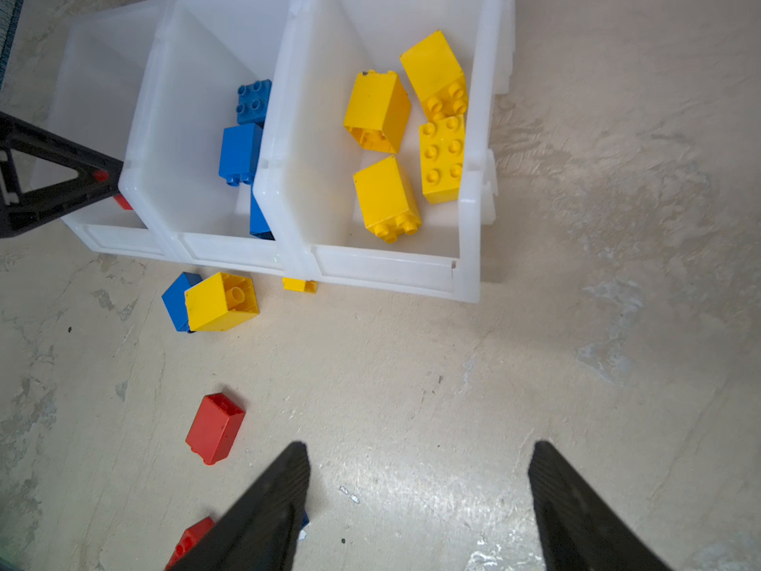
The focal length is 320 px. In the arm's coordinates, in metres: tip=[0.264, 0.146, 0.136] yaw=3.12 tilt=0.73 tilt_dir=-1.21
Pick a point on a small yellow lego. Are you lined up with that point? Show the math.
Small yellow lego: pixel (382, 183)
Spot straight below the gripper: (476, 401)
Error right in the image ≈ -0.050 m
Error up in the image ≈ 0.132 m
Image right, in the arm's axes = (cos(yaw), sin(yaw)) = (cos(3.12), sin(3.12)) = (-1.000, 0.022)
Image up, in the arm's axes = (-sin(yaw), cos(yaw)) = (-0.022, -1.000)
Move = error right × image right + error up × image up = -0.050 × (-1.000, 0.022) + 0.132 × (-0.022, -1.000) = (0.047, -0.133) m
New position = tip + move = (0.264, 0.146) + (0.047, -0.133) = (0.311, 0.013) m
Length of the move = √(0.047² + (-0.133)²) = 0.141 m
Lined up (within 0.02 m)? 0.141 ≥ 0.02, so no
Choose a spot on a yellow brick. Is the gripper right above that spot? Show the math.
Yellow brick: pixel (378, 110)
Spot straight below the gripper: (476, 401)
Error right in the image ≈ -0.052 m
Error up in the image ≈ 0.181 m
Image right, in the arm's axes = (cos(yaw), sin(yaw)) = (cos(3.12), sin(3.12)) = (-1.000, 0.022)
Image up, in the arm's axes = (-sin(yaw), cos(yaw)) = (-0.022, -1.000)
Move = error right × image right + error up × image up = -0.052 × (-1.000, 0.022) + 0.181 × (-0.022, -1.000) = (0.048, -0.182) m
New position = tip + move = (0.264, 0.146) + (0.048, -0.182) = (0.312, -0.036) m
Length of the move = √(0.048² + (-0.182)²) = 0.188 m
Lined up (within 0.02 m)? 0.188 ≥ 0.02, so no
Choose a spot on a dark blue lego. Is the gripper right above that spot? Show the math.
Dark blue lego: pixel (242, 137)
Spot straight below the gripper: (476, 401)
Error right in the image ≈ -0.171 m
Error up in the image ≈ 0.186 m
Image right, in the arm's axes = (cos(yaw), sin(yaw)) = (cos(3.12), sin(3.12)) = (-1.000, 0.022)
Image up, in the arm's axes = (-sin(yaw), cos(yaw)) = (-0.022, -1.000)
Move = error right × image right + error up × image up = -0.171 × (-1.000, 0.022) + 0.186 × (-0.022, -1.000) = (0.167, -0.190) m
New position = tip + move = (0.264, 0.146) + (0.167, -0.190) = (0.431, -0.044) m
Length of the move = √(0.167² + (-0.190)²) = 0.253 m
Lined up (within 0.02 m)? 0.253 ≥ 0.02, so no
